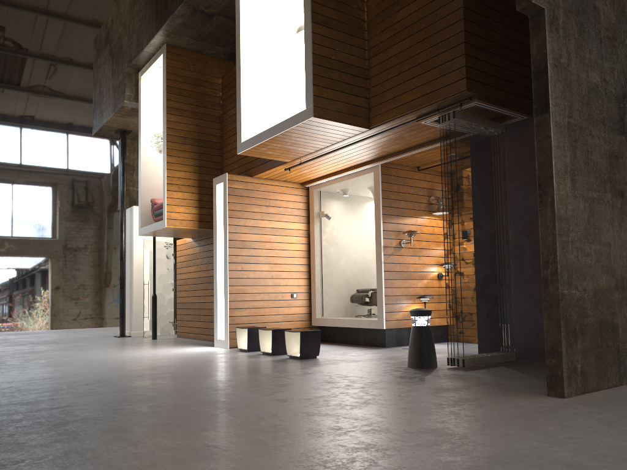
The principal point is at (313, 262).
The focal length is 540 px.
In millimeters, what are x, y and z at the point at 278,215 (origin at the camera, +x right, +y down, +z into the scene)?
(-658, -867, 10137)

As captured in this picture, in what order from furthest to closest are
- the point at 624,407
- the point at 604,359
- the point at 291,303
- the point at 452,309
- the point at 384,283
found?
the point at 291,303, the point at 384,283, the point at 452,309, the point at 604,359, the point at 624,407

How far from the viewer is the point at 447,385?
16.6 feet

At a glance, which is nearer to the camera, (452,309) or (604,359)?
(604,359)

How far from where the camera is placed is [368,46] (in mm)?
7262

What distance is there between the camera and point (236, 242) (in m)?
9.59

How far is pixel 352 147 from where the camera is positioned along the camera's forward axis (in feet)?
26.4

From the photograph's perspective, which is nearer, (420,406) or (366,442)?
(366,442)

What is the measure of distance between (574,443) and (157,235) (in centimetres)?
969

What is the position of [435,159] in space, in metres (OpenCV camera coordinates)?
(1.98, -1.68, 8.85)

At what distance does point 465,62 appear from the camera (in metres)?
5.94

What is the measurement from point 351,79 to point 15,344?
892 centimetres

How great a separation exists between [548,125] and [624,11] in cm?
198

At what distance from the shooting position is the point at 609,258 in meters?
4.87

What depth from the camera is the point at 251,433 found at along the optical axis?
133 inches

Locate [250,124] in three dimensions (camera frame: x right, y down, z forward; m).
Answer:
(-0.96, -2.11, 8.30)

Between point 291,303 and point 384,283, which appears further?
point 291,303

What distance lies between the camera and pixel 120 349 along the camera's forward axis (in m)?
9.62

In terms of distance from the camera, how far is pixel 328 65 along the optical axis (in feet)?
22.6

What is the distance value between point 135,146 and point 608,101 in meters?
11.9

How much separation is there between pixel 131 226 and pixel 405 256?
7468 mm

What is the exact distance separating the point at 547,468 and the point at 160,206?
369 inches

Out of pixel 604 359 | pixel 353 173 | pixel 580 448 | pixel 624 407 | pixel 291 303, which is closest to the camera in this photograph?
pixel 580 448
